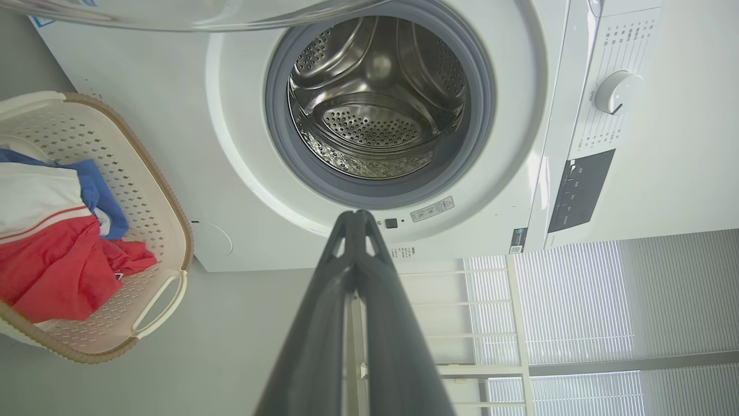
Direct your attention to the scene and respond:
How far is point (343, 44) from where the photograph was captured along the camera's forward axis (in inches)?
27.84

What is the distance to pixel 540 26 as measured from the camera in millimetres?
326

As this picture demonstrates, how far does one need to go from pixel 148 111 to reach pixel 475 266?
180.4cm

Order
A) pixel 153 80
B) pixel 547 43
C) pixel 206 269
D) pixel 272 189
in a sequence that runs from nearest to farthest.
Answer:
pixel 547 43
pixel 153 80
pixel 272 189
pixel 206 269

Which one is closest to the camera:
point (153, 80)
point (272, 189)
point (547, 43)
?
point (547, 43)

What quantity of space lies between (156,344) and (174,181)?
33.2 centimetres

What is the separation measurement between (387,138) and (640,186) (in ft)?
1.869

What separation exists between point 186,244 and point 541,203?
0.611 meters

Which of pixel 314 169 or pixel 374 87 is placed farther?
pixel 374 87

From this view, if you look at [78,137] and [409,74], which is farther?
[409,74]

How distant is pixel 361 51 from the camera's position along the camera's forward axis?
2.337 feet

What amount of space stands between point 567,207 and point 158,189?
2.258 feet

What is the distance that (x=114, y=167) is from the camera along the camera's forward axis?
0.414m

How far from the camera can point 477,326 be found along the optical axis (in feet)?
5.564

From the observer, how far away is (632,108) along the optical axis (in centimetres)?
39.9

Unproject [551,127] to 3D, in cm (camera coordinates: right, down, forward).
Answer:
(26.6, -10.5, 40.1)

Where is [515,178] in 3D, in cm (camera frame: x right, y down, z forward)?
(23.9, -3.5, 45.1)

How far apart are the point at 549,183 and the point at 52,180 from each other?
2.284 ft

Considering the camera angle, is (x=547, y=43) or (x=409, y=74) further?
(x=409, y=74)

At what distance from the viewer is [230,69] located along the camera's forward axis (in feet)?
1.321

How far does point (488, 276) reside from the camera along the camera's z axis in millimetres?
1783

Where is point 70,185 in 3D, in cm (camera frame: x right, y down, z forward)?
(-37.0, -2.0, 34.0)

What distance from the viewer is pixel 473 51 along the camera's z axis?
14.42 inches
